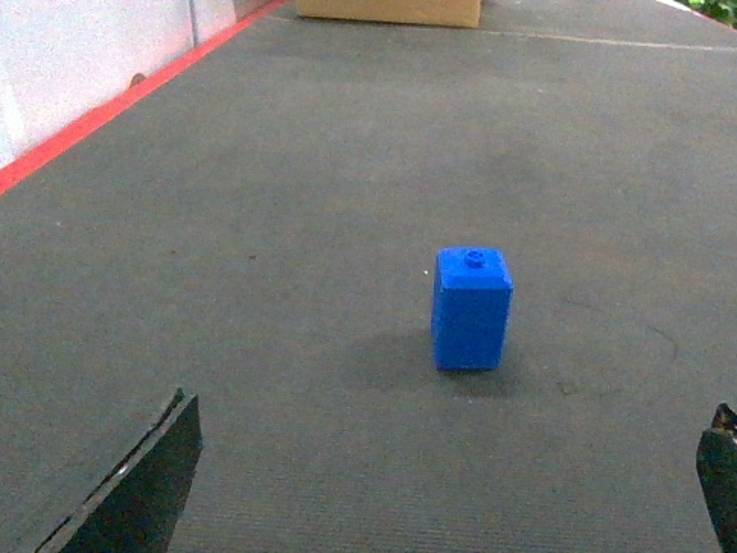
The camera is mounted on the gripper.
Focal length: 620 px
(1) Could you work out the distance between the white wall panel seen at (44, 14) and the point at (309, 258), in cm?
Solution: ~53 cm
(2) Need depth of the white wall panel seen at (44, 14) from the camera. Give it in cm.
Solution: Around 78 cm.
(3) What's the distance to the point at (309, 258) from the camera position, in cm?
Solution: About 55 cm.
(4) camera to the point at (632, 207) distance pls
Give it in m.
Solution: 0.64 m, roughly.
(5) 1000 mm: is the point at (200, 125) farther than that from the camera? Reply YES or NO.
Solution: NO
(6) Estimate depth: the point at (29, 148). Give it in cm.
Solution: It's roughly 77 cm from the lens.
